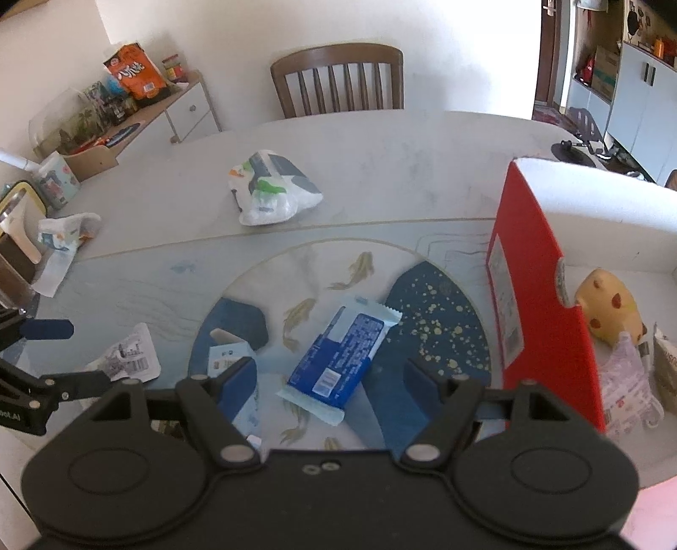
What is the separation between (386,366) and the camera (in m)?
0.22

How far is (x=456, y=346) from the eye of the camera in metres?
0.22

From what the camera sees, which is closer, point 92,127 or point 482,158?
point 482,158

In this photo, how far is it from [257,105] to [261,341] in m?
1.13

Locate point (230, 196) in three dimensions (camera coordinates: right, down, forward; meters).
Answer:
(-0.132, -0.121, 0.387)

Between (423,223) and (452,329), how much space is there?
0.401 feet

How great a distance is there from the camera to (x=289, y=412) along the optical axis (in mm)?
213

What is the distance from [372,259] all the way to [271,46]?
40.89 inches

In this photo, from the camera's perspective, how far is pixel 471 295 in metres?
0.25

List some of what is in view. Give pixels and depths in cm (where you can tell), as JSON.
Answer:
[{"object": "red-and-white box", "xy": [538, 292], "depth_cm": 15.2}, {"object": "yellow toy", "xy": [609, 311]}, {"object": "blue snack wrapper", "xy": [341, 358], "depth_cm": 21.7}, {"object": "white packet", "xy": [127, 356], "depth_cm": 24.8}]

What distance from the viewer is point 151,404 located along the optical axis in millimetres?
74

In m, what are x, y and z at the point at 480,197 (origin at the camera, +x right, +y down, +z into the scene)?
(0.168, -0.103, 0.317)

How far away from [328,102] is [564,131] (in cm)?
85.9

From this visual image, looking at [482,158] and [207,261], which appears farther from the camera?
[482,158]

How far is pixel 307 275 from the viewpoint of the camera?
0.29m

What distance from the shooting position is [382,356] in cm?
23.0

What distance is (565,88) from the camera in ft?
5.80

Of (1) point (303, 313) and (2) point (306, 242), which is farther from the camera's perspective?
(2) point (306, 242)
